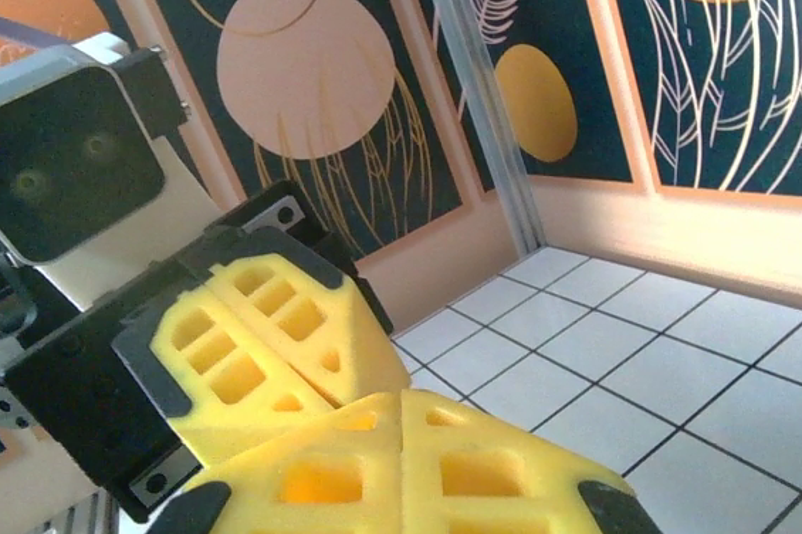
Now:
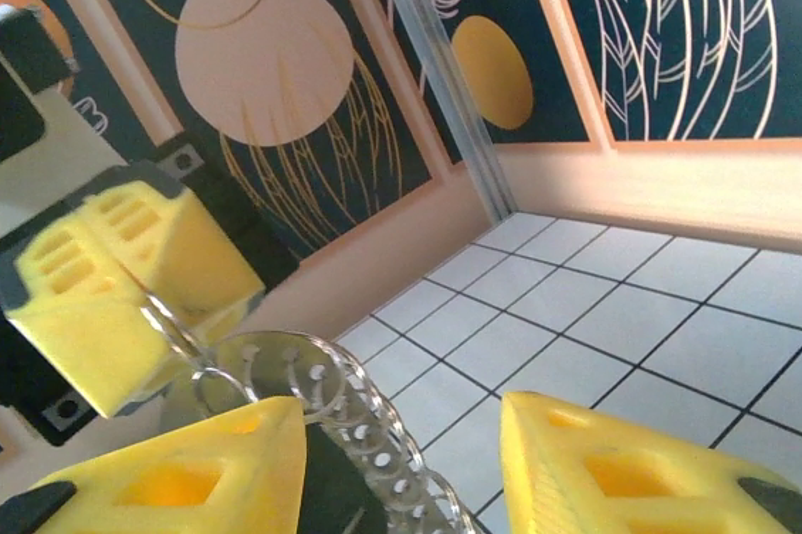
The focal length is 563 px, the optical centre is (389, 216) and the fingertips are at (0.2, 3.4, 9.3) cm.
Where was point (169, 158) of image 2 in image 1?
[271, 210]
